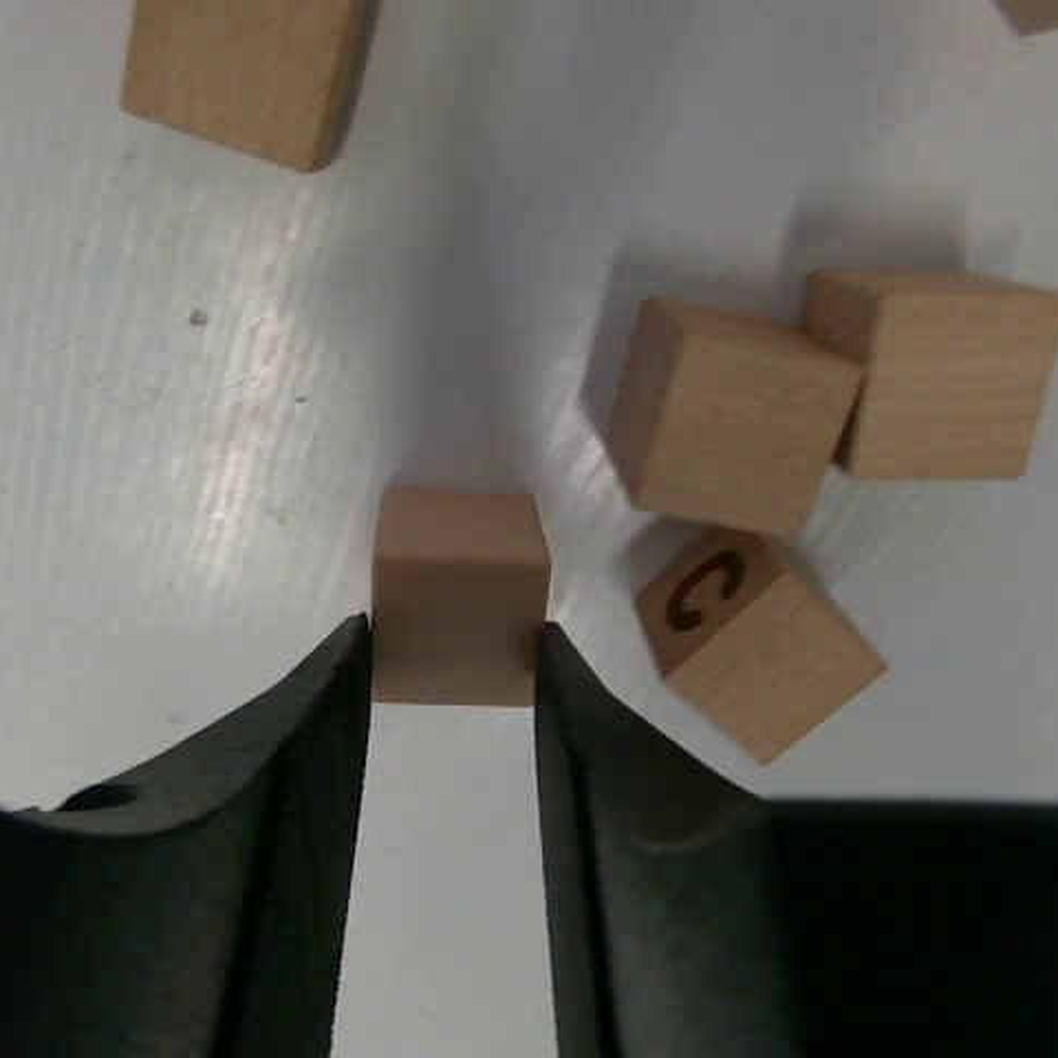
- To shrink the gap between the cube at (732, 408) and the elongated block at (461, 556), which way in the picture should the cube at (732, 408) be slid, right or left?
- left
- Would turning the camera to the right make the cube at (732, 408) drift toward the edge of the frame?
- no
